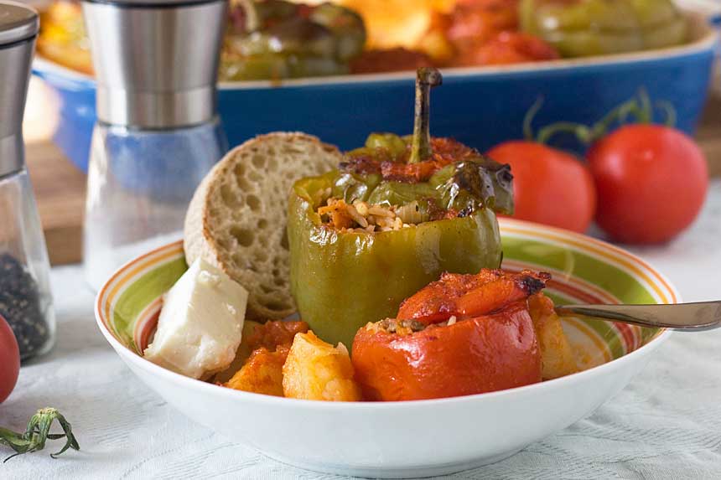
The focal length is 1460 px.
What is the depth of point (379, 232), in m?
0.527
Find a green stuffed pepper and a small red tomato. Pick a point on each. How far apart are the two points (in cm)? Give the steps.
Green stuffed pepper: pixel (393, 224), depth ≈ 52.7 cm
Small red tomato: pixel (647, 183), depth ≈ 73.1 cm
Difference across the image ≈ 13.4 cm
Depth difference = 73.1 − 52.7 = 20.4 cm
Straight-line distance = √(difference across the image² + depth difference²) = √(13.4² + 20.4²) = 24.4 cm
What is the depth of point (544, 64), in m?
0.765
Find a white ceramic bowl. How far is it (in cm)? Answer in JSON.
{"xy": [410, 420], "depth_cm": 45.9}
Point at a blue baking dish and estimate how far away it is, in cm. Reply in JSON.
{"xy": [455, 104], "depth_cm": 76.0}
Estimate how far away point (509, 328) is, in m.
0.487
